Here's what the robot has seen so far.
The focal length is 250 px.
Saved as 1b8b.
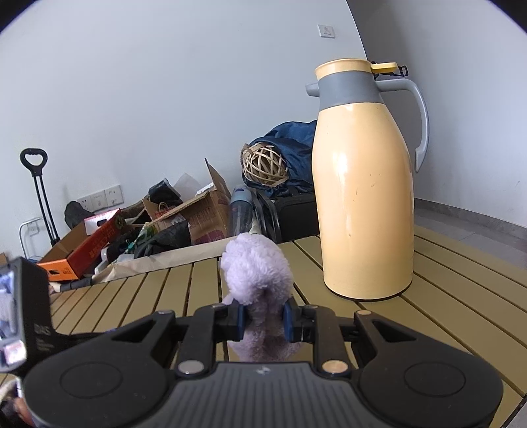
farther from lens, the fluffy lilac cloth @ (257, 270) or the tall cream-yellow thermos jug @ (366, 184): The tall cream-yellow thermos jug.
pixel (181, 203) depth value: 95 centimetres.
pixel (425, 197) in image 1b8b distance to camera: 210 centimetres.
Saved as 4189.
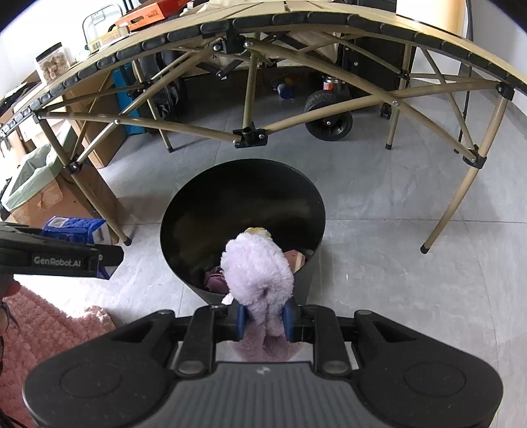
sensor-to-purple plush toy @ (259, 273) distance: 12 centimetres.
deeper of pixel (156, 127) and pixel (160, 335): Pixel (156, 127).
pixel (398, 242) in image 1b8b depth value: 27 centimetres.
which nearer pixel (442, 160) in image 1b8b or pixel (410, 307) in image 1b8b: Pixel (410, 307) in image 1b8b.
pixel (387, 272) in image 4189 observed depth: 53 centimetres.
